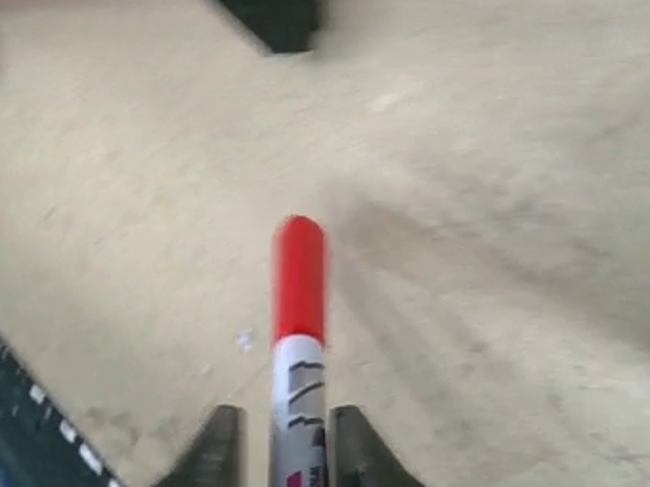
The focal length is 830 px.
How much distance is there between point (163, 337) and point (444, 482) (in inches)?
4.09

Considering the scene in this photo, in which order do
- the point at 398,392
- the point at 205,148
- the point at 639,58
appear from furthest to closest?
the point at 205,148 → the point at 398,392 → the point at 639,58

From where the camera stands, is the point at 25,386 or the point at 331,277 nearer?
the point at 331,277

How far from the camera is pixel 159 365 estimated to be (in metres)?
0.266

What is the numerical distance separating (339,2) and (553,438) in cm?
11.0

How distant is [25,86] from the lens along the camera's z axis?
0.277 meters

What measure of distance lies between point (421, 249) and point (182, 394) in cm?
10.6

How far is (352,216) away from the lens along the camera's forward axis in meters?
0.205

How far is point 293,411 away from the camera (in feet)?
0.470

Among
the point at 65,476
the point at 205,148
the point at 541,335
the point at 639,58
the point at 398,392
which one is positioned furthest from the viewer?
the point at 65,476

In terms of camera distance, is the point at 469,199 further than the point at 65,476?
No

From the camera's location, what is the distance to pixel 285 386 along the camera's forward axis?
15.0 centimetres

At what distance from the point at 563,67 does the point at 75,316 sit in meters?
0.191

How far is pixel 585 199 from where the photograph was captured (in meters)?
0.169

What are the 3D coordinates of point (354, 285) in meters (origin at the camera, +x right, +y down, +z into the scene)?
(0.007, 0.011, 0.210)

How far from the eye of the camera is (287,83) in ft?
0.687

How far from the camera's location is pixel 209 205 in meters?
0.235

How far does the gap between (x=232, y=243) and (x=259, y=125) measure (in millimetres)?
35

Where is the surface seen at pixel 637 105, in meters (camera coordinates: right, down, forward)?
(0.058, -0.025, 0.159)

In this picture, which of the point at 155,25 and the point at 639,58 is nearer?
the point at 639,58

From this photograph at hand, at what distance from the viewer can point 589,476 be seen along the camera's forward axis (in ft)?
0.590

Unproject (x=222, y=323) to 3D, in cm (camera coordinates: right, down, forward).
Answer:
(-3.0, 2.4, 24.3)

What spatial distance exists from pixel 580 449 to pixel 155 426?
0.148m
